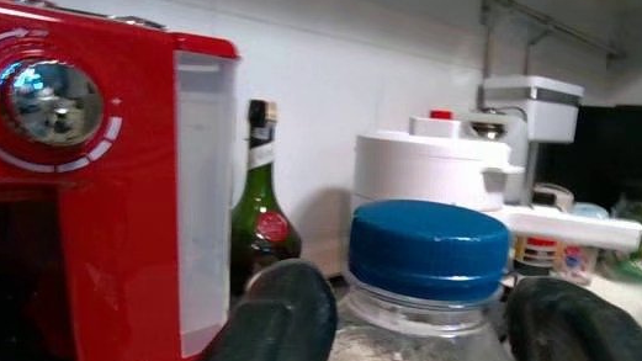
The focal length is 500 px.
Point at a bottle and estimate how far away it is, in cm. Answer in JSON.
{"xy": [264, 240], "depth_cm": 52.8}
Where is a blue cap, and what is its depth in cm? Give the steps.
Location: (414, 248)
Opposite edges: (350, 237), (505, 263)
Apparent span = √((505 − 350)² + (263 − 237)²) = 157 px
Actual span ≈ 3.0 cm
Depth = focal length × actual span ÷ apparent span = 500 × 3.0 ÷ 157 = 9.6 cm
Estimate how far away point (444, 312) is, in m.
0.097
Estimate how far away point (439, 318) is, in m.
0.098
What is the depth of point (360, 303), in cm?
10.2
